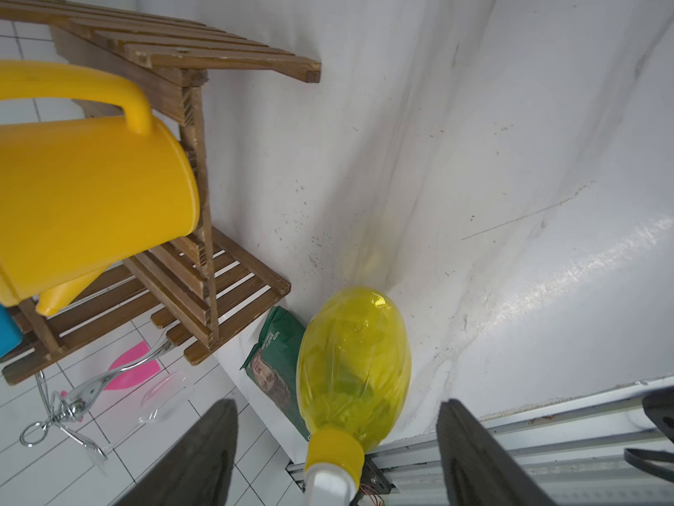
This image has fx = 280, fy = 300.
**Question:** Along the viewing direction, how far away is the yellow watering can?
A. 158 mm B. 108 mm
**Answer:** A

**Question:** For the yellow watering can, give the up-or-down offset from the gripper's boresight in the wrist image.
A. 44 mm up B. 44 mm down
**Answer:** A

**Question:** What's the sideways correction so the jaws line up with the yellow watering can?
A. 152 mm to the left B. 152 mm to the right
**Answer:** A

